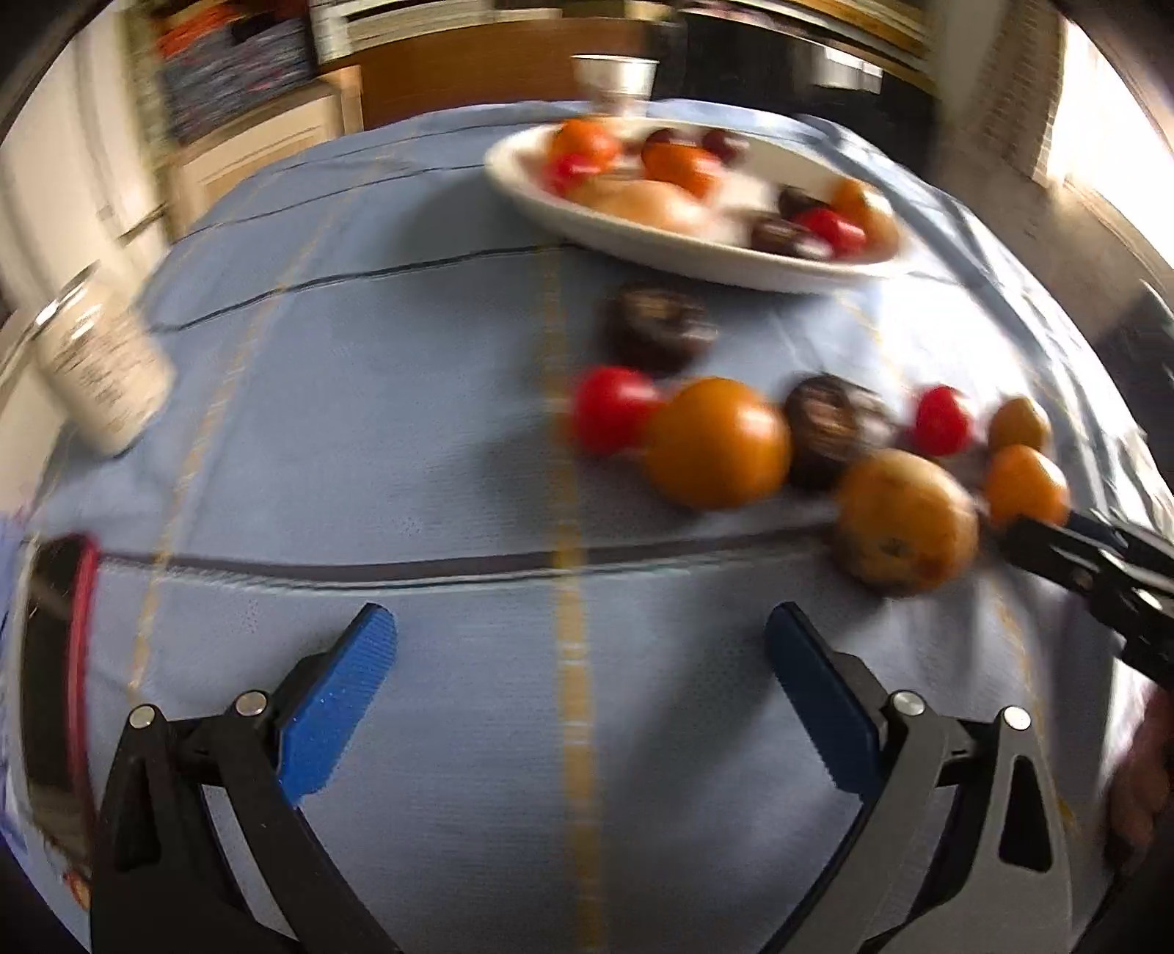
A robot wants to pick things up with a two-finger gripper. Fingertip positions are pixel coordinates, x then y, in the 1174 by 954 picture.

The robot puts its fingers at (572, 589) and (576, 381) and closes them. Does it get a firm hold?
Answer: No

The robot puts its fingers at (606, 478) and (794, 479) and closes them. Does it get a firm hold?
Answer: Yes

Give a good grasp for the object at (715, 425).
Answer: [[598, 475], [795, 463]]

